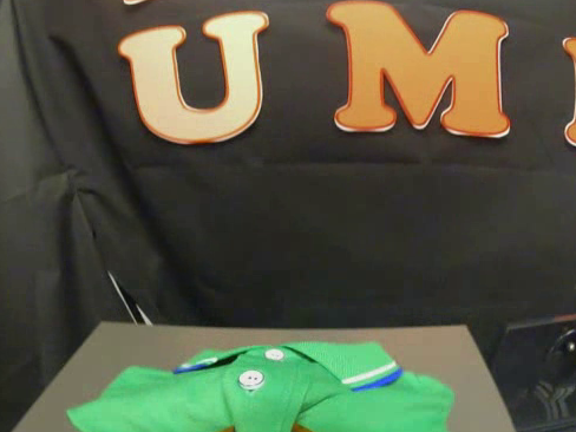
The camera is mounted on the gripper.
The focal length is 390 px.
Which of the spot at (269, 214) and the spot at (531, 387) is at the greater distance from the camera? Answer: spot at (269, 214)
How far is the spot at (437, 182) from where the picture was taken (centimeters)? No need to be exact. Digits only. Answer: 81
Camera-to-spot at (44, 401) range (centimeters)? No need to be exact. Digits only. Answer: 25
